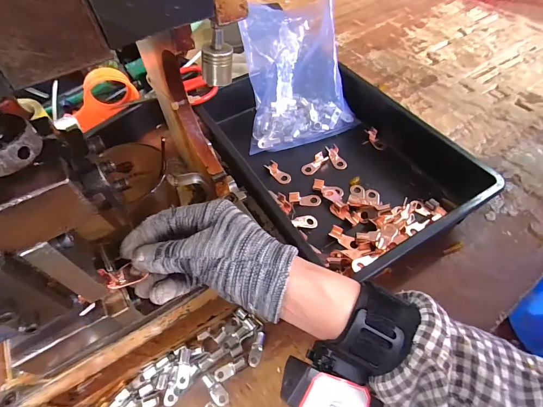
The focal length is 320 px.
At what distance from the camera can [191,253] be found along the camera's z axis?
0.687ft

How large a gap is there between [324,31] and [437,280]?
35.7cm

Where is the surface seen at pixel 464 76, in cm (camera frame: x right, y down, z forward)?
(36.3, -23.8, 59.2)

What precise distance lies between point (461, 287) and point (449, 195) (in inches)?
4.72

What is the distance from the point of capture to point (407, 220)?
0.394 meters

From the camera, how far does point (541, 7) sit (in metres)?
0.766

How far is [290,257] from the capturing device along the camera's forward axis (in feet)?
0.686

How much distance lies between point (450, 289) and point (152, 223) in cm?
32.3

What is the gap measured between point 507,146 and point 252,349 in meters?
0.473

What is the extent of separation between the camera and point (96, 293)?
0.200 metres

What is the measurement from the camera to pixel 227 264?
20.5 cm

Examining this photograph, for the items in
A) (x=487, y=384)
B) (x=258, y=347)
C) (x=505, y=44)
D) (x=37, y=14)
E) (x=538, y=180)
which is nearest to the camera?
(x=37, y=14)

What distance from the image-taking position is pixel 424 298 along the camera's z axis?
0.736 feet

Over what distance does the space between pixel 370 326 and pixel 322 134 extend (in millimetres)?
340

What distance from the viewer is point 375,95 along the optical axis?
0.475 metres

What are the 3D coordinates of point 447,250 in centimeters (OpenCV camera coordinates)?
(20.9, 5.6, 37.5)

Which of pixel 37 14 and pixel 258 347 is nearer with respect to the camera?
pixel 37 14

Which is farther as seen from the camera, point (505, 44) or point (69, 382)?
point (505, 44)

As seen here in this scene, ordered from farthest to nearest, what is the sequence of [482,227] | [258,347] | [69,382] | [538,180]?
[538,180] → [482,227] → [258,347] → [69,382]

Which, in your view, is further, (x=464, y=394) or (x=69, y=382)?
(x=69, y=382)

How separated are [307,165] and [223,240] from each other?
0.276 meters

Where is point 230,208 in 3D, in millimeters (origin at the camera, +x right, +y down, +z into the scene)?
(-31, 4, 238)

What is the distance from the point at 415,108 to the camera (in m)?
0.541
